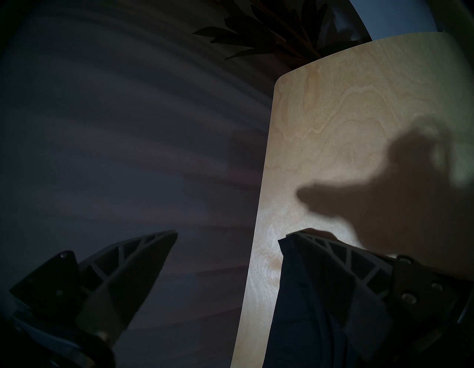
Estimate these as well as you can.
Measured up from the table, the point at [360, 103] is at 0 inches.
